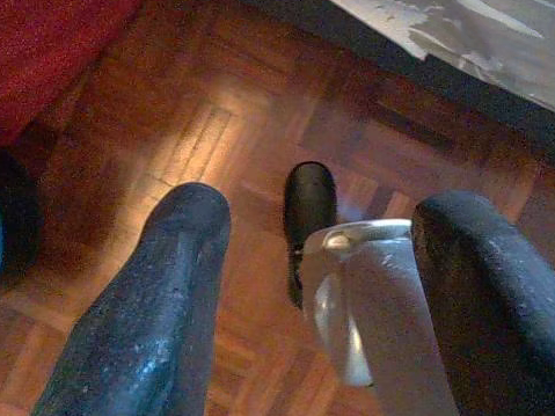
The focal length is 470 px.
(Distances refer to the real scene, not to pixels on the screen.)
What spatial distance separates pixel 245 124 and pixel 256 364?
1.111 ft

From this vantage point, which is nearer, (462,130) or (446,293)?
(446,293)

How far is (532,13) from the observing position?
314 millimetres

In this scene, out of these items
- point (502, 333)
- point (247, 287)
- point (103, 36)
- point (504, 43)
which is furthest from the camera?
point (247, 287)

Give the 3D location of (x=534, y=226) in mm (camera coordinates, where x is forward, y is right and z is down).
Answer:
(648, 363, 27)

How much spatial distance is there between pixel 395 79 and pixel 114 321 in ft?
2.070

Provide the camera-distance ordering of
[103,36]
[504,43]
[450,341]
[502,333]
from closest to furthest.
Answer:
[502,333] < [450,341] < [504,43] < [103,36]

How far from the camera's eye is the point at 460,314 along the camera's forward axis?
8.0 cm

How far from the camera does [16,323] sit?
0.666 meters

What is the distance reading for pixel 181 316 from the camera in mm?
63

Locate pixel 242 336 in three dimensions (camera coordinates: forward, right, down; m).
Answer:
(0.667, -0.049, 0.182)

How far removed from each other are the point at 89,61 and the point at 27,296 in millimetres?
338

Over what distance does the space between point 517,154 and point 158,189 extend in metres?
0.504

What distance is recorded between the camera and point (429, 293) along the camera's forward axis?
98 millimetres

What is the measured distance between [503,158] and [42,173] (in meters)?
0.643

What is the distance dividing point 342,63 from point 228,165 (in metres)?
0.211

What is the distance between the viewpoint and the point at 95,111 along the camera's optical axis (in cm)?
64.0

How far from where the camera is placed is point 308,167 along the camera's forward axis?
24.78 inches

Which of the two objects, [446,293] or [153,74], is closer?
[446,293]

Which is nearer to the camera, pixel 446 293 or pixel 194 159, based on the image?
pixel 446 293

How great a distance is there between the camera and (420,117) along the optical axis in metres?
0.636

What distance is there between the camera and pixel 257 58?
633 mm

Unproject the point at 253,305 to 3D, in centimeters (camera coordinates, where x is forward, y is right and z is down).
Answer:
(66.2, -3.4, 13.7)
